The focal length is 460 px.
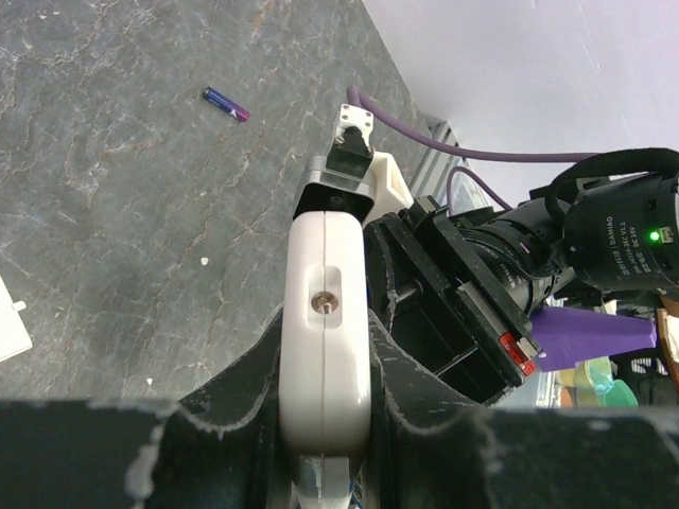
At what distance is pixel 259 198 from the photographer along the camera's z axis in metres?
0.41

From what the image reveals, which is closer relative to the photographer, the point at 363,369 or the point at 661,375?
the point at 363,369

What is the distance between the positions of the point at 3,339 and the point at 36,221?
7.1cm

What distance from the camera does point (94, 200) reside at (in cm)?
29.9

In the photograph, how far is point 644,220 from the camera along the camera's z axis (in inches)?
8.46

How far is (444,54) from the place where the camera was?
698 millimetres

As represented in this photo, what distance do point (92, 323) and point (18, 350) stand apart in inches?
1.68

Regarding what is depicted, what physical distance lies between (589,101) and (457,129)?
0.650ft

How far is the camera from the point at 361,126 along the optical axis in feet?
0.89

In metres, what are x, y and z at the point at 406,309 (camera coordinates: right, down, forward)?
(0.032, 0.026, 0.218)

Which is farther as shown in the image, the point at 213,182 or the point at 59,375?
the point at 213,182

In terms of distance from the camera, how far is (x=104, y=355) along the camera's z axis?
286 mm

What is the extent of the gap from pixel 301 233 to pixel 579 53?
68.8cm

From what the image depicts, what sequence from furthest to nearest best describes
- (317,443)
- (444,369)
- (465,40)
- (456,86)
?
1. (456,86)
2. (465,40)
3. (444,369)
4. (317,443)

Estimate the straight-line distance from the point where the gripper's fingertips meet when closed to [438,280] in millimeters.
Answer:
84

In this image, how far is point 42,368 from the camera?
10.18 inches

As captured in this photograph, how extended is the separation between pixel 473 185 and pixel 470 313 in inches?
25.65

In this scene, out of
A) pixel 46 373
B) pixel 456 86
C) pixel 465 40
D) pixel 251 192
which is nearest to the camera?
pixel 46 373

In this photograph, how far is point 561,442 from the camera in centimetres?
3.3

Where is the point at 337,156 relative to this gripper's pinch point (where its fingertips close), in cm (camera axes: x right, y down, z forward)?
(0.3, -7.5, 10.7)

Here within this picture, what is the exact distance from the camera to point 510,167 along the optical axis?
78.5 cm

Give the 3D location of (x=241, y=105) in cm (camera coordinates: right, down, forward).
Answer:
(-9.0, -13.7, 41.7)

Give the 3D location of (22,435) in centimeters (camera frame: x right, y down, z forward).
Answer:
(-2.3, 1.3, 3.3)

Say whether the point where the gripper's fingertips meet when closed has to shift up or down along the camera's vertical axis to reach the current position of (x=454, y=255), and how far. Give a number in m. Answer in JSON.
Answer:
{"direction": "up", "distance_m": 0.019}

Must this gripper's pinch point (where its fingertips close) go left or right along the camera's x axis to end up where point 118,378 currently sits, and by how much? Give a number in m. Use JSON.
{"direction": "left", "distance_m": 0.138}

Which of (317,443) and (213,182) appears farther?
(213,182)

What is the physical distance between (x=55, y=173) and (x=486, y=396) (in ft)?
0.92
